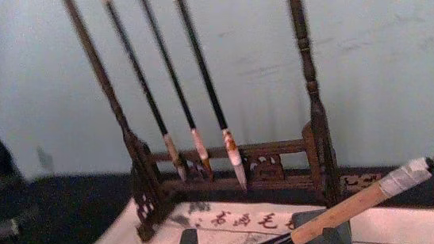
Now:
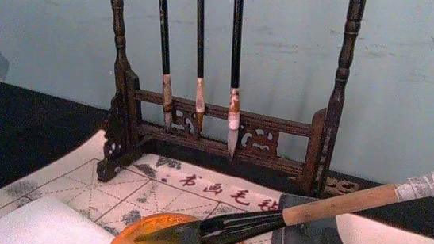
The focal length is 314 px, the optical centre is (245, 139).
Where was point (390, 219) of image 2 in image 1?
[420, 203]
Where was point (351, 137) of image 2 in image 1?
[359, 130]
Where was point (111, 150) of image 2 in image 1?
[144, 213]
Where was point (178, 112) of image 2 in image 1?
[188, 162]
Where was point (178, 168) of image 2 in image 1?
[208, 209]
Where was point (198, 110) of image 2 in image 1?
[202, 157]
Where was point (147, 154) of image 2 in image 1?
[179, 204]
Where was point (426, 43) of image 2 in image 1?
[393, 22]
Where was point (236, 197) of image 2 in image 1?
[263, 223]
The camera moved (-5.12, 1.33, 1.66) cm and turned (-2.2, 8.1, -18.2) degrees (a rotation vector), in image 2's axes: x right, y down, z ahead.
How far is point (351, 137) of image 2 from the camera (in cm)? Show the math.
In image 1: (359, 130)
Lens distortion: small
Corrected for the turn = (359, 130) rotated by (2.2, -8.1, 18.2) degrees = (311, 147)
Disparity in x = 311 − 351 = -40 px
Pixels from centre = 311 − 245 = 66 px
Depth = (focal length × move right − pixels from centre × move ahead) / disparity = (314 × (-5.12) − 66 × 1.66) / (-40) = (-1607.68 − 109.56) / (-40) = -1717.24 / (-40) = 42.9 cm
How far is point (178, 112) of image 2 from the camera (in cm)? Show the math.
In image 1: (188, 162)
Lens distortion: small
Corrected for the turn = (188, 162) rotated by (2.2, -8.1, 18.2) degrees = (139, 124)
Disparity in x = 139 − 178 = -39 px
Pixels from centre = 139 − 245 = -106 px
Depth = (focal length × move right − pixels from centre × move ahead) / disparity = (314 × (-5.12) − (-106) × 1.66) / (-39) = (-1607.68 − (-175.96)) / (-39) = -1431.72 / (-39) = 36.7 cm
